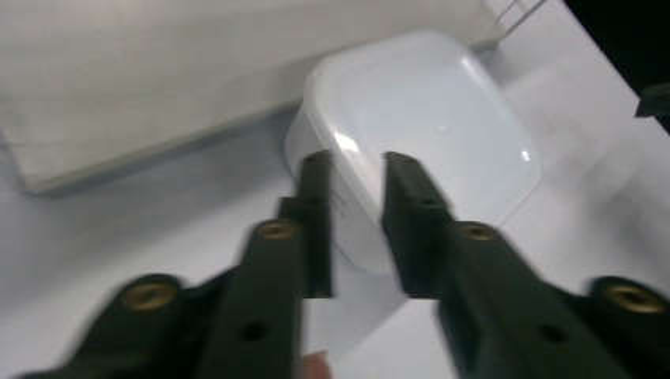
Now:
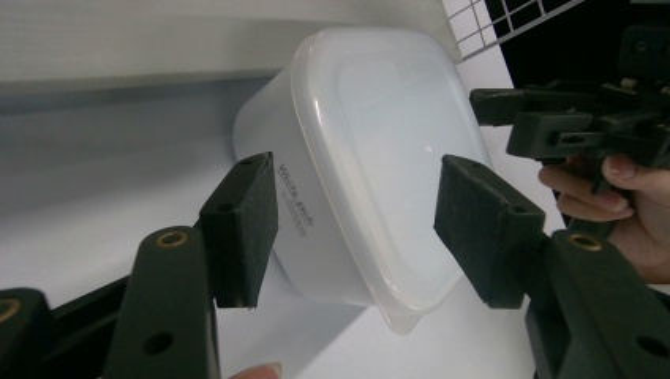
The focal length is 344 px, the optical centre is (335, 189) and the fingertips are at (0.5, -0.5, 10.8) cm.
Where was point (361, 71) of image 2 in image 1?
[363, 82]
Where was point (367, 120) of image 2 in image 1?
[375, 118]
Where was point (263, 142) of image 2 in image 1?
[304, 152]
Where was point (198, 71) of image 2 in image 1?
[249, 113]
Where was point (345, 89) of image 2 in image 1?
[349, 99]
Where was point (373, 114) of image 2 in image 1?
[381, 111]
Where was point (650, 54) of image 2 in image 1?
out of view
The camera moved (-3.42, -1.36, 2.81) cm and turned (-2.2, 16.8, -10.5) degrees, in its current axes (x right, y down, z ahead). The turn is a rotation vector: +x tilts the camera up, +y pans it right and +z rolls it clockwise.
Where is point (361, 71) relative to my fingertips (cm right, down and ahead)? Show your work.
Same point in image 1: (363, 82)
Lens distortion: small
Without the rotation = (363, 82) rotated by (2.2, -16.8, 10.5) degrees = (282, 64)
Shift in x = 282 - 361 = -79 px
Pixels from centre = 282 - 335 = -53 px
Depth = (focal length × move right - pixels from centre × move ahead) / shift = (344 × (-3.42) - (-53) × 2.81) / (-79) = (-1176.48 - (-148.93)) / (-79) = -1027.55 / (-79) = 13.0 cm
Right of the camera = (x - centre x) × depth / focal length = (361 - 335) × 13.0 / 344 = 1.0 cm
Down from the camera = (y - centre y) × depth / focal length = (71 - 189) × 13.0 / 344 = -4.5 cm
From the fingertips = (right, down, depth) - fingertips = (1.0, -4.5, 13.0) - (0.5, -0.5, 10.8) = (0.5, -4.0, 2.2) cm
Between the fingers? no
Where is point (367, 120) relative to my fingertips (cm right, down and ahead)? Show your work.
Same point in image 1: (375, 118)
Lens distortion: small
Without the rotation = (375, 118) rotated by (2.2, -16.8, 10.5) degrees = (288, 103)
Shift in x = 288 - 367 = -79 px
Pixels from centre = 288 - 335 = -47 px
Depth = (focal length × move right - pixels from centre × move ahead) / shift = (344 × (-3.42) - (-47) × 2.81) / (-79) = (-1176.48 - (-132.07)) / (-79) = -1044.41 / (-79) = 13.2 cm
Right of the camera = (x - centre x) × depth / focal length = (367 - 335) × 13.2 / 344 = 1.2 cm
Down from the camera = (y - centre y) × depth / focal length = (120 - 189) × 13.2 / 344 = -2.6 cm
From the fingertips = (right, down, depth) - fingertips = (1.2, -2.6, 13.2) - (0.5, -0.5, 10.8) = (0.7, -2.1, 2.4) cm
Between the fingers? no
